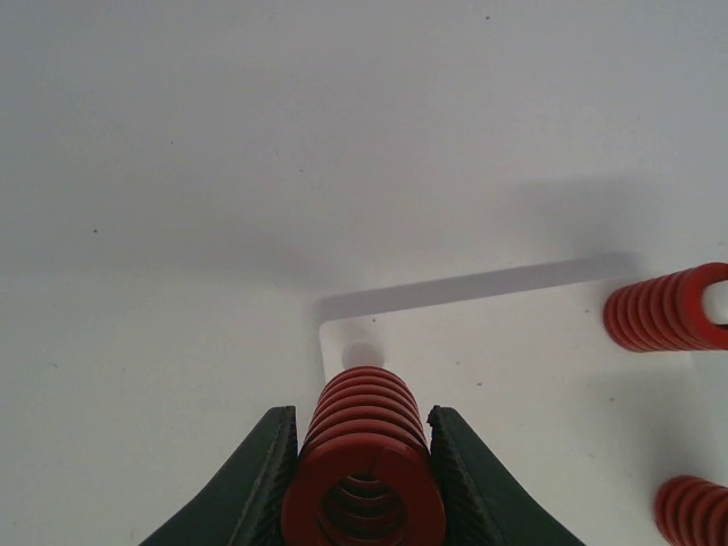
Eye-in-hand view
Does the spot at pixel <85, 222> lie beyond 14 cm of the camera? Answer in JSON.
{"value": true}
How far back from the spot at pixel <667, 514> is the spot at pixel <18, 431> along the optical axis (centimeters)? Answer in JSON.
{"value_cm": 3.5}
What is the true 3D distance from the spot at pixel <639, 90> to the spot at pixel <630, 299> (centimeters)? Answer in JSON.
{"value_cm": 12.2}
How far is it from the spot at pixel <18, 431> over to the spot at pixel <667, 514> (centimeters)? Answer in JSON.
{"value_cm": 28.3}
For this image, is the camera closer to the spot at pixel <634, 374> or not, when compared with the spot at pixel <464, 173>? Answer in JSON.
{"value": true}
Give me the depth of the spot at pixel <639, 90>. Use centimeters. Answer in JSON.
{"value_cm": 22.7}
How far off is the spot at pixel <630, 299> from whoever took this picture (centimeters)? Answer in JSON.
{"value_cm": 17.5}
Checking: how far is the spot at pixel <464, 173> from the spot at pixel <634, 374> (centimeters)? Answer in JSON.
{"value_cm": 11.9}
